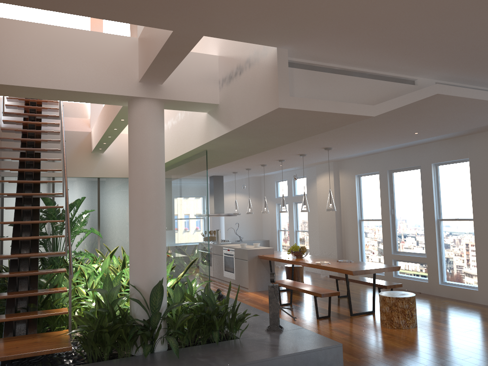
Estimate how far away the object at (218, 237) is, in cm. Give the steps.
Endpoints: (217, 229), (218, 244)
Physical span ~ 36.6 cm
Span in the image = sqrt((218 - 217)**2 + (244 - 229)**2) = 15 px
Focal length ~ 420 px
Distance from the camera = focal length * physical span / span in the image = 420 * 36.6 / 15 = 1024.8 cm
